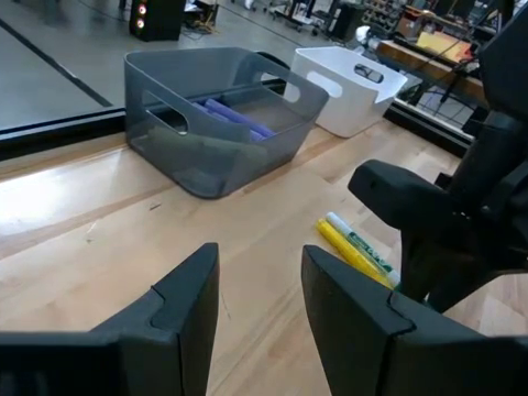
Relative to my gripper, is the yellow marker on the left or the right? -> It's right for the yellow marker.
